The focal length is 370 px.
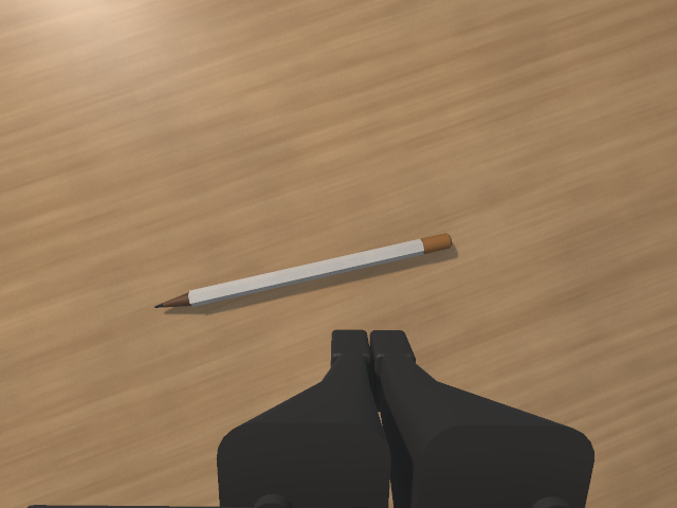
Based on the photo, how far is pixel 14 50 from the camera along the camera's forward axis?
0.17m

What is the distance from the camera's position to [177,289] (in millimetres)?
170

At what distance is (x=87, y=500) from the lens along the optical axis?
0.551ft

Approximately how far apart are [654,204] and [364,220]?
14.7 cm

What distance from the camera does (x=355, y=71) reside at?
175 millimetres

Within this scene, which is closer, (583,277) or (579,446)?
(579,446)

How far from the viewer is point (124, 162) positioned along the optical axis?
0.552 ft

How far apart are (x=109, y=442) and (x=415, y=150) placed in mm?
197

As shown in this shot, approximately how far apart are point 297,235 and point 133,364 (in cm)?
9.6

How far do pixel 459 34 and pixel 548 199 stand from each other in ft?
0.30

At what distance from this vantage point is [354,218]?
17.5cm

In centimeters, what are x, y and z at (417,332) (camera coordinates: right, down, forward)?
(3.8, 3.8, 17.8)

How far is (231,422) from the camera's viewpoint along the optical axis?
0.565 feet

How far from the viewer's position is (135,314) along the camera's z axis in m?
0.17

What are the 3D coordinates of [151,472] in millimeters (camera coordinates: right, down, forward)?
(-86, 101, 170)

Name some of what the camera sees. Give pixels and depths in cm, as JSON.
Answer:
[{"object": "pencil", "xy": [310, 271], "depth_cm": 16.7}]

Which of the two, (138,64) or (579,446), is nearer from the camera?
(579,446)
